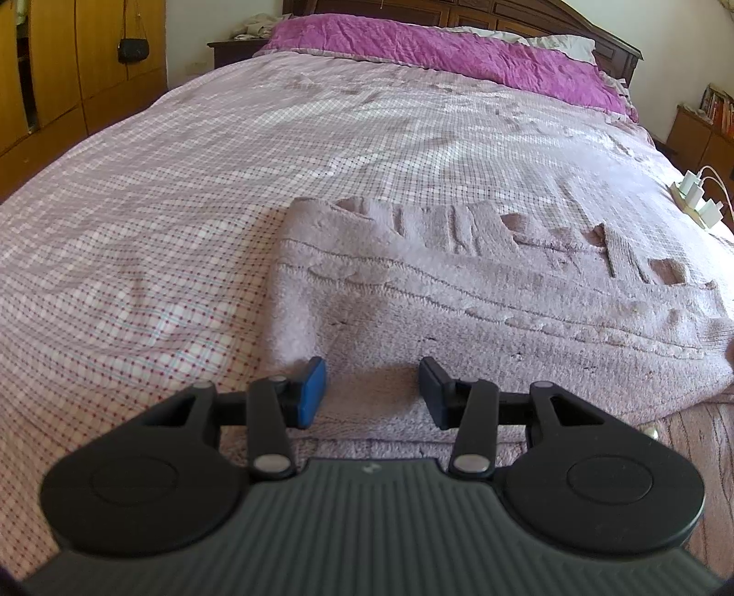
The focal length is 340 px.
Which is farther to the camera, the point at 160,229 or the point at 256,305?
the point at 160,229

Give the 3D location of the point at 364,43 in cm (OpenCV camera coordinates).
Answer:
(-3.0, -92.9, 109.4)

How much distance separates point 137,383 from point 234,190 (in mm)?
206

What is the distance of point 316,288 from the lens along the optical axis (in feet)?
0.619

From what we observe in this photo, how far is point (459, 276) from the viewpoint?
0.211 meters

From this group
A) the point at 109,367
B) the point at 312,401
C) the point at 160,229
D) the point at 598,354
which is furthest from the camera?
the point at 160,229

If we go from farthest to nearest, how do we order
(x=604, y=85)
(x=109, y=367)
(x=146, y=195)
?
(x=604, y=85)
(x=146, y=195)
(x=109, y=367)

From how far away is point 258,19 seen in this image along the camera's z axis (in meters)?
1.488

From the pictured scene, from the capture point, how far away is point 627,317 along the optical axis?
20.9 centimetres

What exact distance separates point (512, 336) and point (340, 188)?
0.728 ft

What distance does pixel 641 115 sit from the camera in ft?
5.005

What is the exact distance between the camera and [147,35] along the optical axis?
55.92 inches

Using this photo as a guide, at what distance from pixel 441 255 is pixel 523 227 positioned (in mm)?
119

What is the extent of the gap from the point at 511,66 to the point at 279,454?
5.076 feet

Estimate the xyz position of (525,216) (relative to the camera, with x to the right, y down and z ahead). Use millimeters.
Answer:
(147, -63, 300)

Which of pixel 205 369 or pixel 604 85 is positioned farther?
pixel 604 85

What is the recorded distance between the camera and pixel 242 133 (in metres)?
0.419

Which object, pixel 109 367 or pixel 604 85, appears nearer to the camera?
pixel 109 367

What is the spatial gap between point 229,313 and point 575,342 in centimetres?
21.1

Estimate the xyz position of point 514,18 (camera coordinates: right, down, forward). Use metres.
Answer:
(0.790, -1.459, 1.338)

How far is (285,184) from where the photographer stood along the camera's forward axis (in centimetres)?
31.2

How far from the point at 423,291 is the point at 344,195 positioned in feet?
0.537

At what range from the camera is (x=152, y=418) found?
70 millimetres
